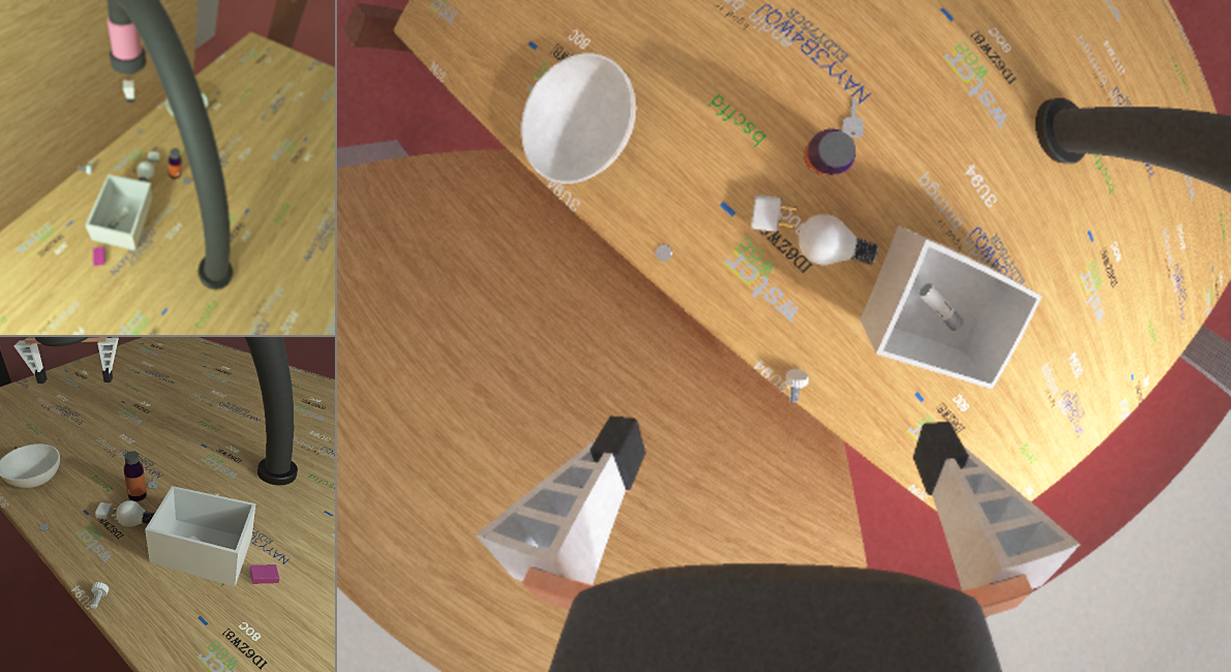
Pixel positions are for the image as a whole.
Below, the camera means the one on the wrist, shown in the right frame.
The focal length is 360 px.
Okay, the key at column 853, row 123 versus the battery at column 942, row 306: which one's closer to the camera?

key

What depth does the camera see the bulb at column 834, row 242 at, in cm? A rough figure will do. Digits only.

35

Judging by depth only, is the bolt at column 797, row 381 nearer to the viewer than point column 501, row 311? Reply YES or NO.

YES

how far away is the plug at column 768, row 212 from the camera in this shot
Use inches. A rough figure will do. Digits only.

15

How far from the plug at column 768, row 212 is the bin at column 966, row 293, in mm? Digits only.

269

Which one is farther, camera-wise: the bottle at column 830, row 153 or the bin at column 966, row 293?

bin

